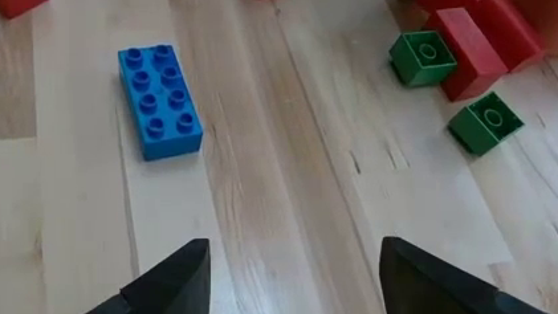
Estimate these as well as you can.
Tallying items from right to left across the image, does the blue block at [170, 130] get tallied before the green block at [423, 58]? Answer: no
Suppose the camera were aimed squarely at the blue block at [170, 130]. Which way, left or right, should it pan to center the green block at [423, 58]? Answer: right
